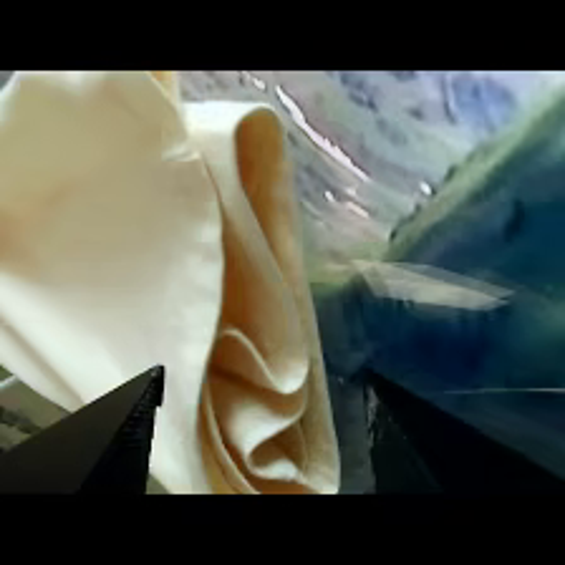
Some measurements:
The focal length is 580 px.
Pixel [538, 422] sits 18.4cm from the camera.
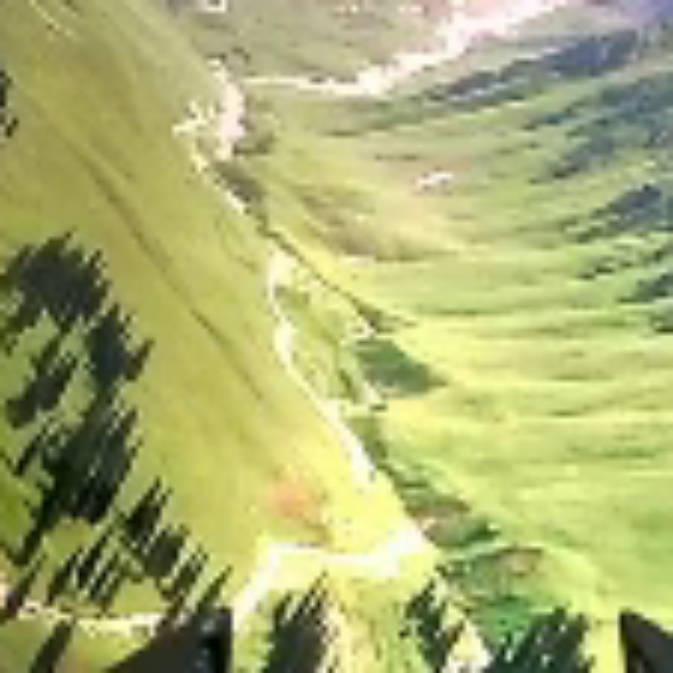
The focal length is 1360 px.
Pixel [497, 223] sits 57.9cm from the camera.
